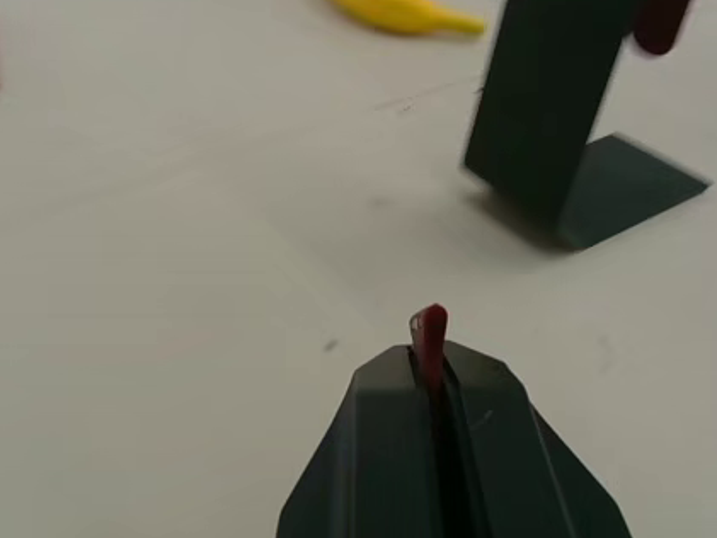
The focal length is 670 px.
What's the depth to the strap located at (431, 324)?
approximately 8.7 centimeters
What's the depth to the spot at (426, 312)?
approximately 8.9 centimeters
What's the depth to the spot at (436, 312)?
approximately 9.0 centimeters
